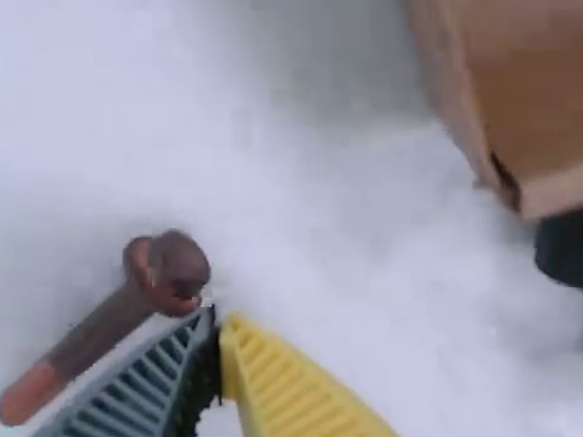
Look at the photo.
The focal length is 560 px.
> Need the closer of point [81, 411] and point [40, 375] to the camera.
point [81, 411]
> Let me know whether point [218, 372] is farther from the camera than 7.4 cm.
Yes
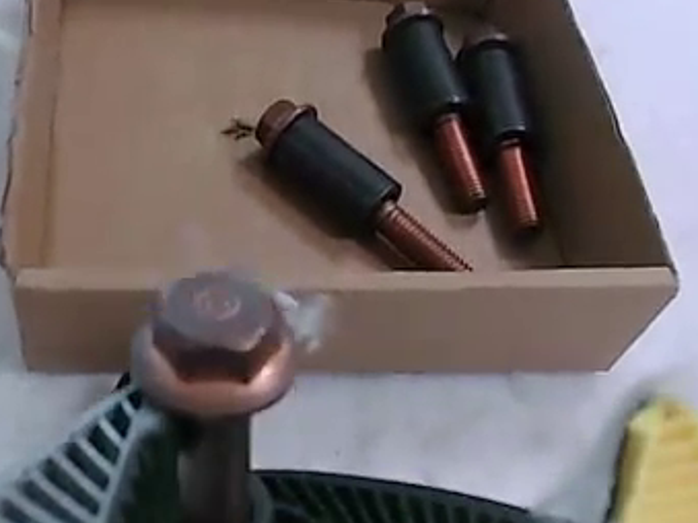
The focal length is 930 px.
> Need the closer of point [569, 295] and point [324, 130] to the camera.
point [569, 295]
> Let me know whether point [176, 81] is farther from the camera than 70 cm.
No
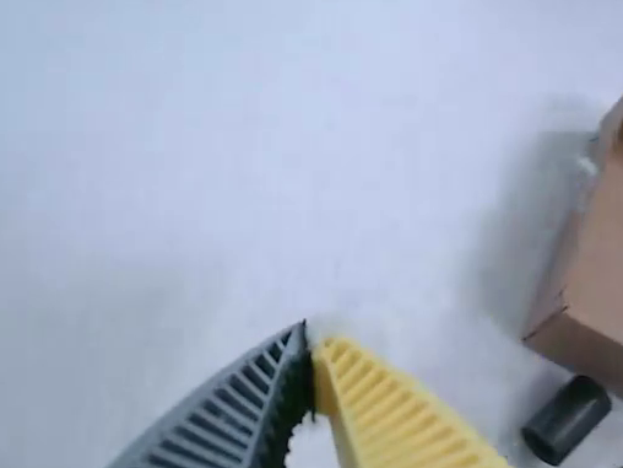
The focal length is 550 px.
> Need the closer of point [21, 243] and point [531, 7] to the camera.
point [21, 243]
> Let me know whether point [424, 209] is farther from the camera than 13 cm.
Yes
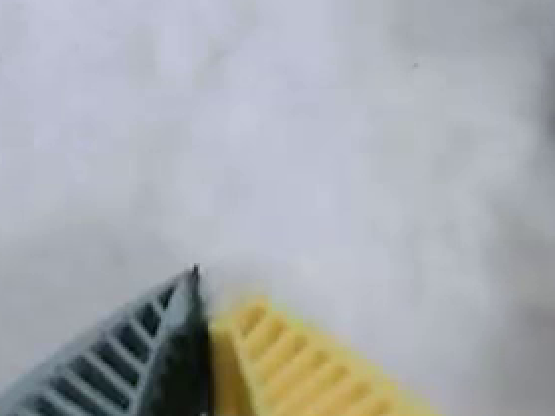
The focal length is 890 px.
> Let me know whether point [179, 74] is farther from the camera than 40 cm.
No
